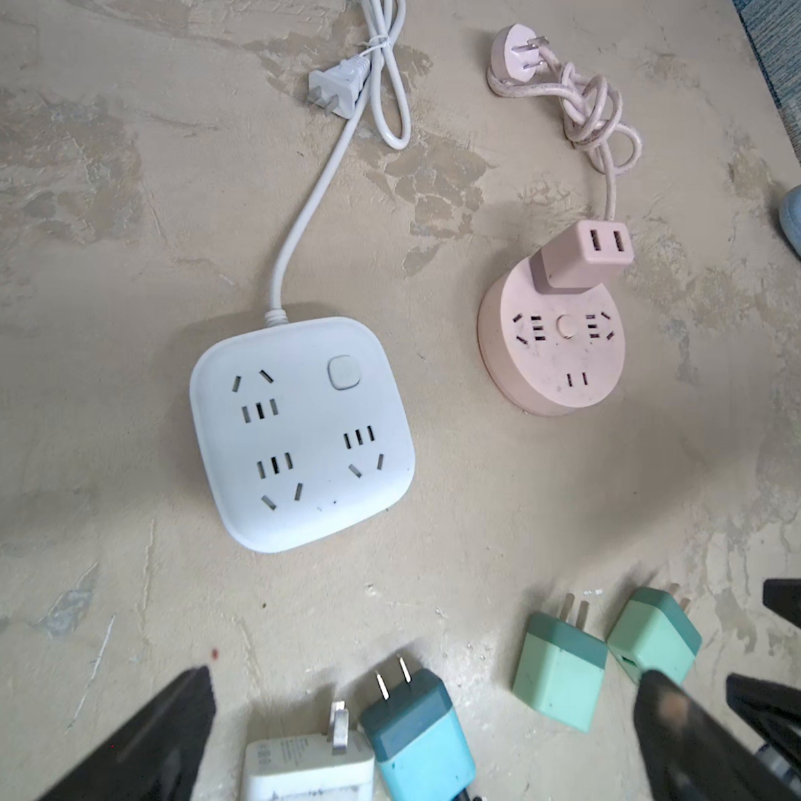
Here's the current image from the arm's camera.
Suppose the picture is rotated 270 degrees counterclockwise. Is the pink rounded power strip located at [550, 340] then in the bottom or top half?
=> Bottom.
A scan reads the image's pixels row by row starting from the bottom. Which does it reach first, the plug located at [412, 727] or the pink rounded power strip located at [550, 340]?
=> The plug.
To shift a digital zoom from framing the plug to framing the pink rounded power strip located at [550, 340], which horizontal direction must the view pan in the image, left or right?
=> Right.
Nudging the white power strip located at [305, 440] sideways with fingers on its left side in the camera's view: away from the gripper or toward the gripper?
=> Toward the gripper.
